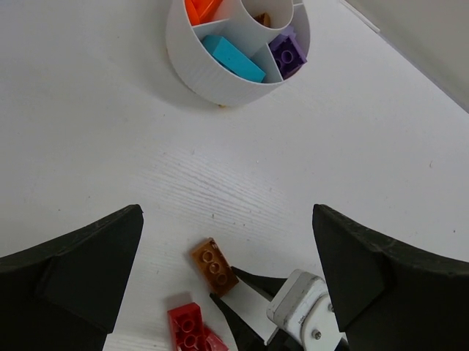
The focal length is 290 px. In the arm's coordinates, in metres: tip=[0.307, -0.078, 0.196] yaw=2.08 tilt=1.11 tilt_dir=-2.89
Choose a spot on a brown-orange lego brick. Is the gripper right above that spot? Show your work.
Brown-orange lego brick: pixel (214, 267)
Where the gripper would land: (152, 218)
Error right in the picture ≈ 0.072 m
Error up in the picture ≈ -0.056 m
Picture right, in the arm's axes = (cos(yaw), sin(yaw)) = (cos(2.08), sin(2.08)) = (-0.487, 0.873)
Picture up, in the arm's axes = (-sin(yaw), cos(yaw)) = (-0.873, -0.487)
Move = error right × picture right + error up × picture up = 0.072 × (-0.487, 0.873) + (-0.056) × (-0.873, -0.487) = (0.014, 0.090) m
Goal = tip + move = (0.307, -0.078) + (0.014, 0.090) = (0.321, 0.012) m
Length of the move = √(0.014² + 0.090²) = 0.091 m
Lined up (within 0.02 m)? 0.091 ≥ 0.02, so no
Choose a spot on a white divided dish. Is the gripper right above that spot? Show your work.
White divided dish: pixel (206, 77)
Where the gripper would land: (152, 218)
Error right in the picture ≈ 0.034 m
Error up in the picture ≈ 0.141 m
Picture right, in the arm's axes = (cos(yaw), sin(yaw)) = (cos(2.08), sin(2.08)) = (-0.487, 0.873)
Picture up, in the arm's axes = (-sin(yaw), cos(yaw)) = (-0.873, -0.487)
Move = error right × picture right + error up × picture up = 0.034 × (-0.487, 0.873) + 0.141 × (-0.873, -0.487) = (-0.140, -0.039) m
Goal = tip + move = (0.307, -0.078) + (-0.140, -0.039) = (0.167, -0.117) m
Length of the move = √((-0.140)² + (-0.039)²) = 0.145 m
Lined up (within 0.02 m)? 0.145 ≥ 0.02, so no
